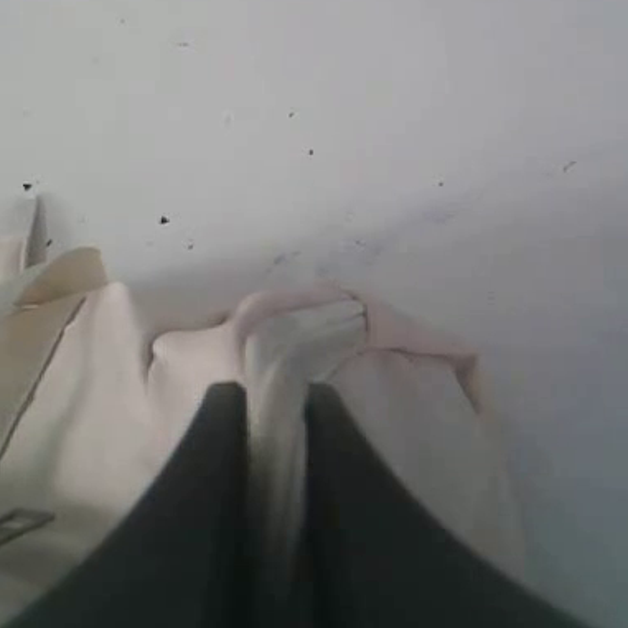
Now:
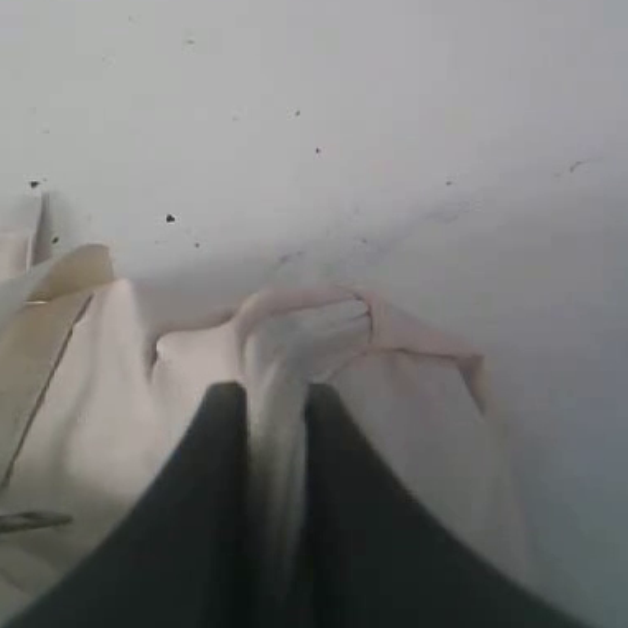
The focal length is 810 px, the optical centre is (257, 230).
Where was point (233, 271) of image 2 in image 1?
[227, 272]
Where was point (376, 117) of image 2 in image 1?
[370, 118]
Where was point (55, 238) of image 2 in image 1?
[48, 240]
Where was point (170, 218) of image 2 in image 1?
[164, 220]
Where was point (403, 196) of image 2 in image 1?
[396, 197]
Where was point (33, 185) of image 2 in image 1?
[27, 187]
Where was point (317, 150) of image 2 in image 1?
[311, 151]
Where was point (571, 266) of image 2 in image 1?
[564, 265]
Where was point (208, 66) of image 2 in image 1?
[201, 68]
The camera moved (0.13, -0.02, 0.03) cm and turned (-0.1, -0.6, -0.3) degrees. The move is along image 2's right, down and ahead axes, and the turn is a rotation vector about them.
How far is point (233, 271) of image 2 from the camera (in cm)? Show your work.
Same point in image 1: (227, 272)
Lens distortion: small
Corrected for the turn = (227, 272) rotated by (0.1, 0.6, 0.3) degrees = (235, 270)
Shift in x = 235 − 233 = 2 px, too small to triangulate
Depth by eye ≈ 37.6 cm
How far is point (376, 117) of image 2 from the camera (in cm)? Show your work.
Same point in image 1: (370, 118)
Lens distortion: small
Corrected for the turn = (370, 118) rotated by (0.1, 0.6, 0.3) degrees = (379, 117)
Shift in x = 379 − 376 = 3 px, too small to triangulate
Depth by eye ≈ 38.2 cm
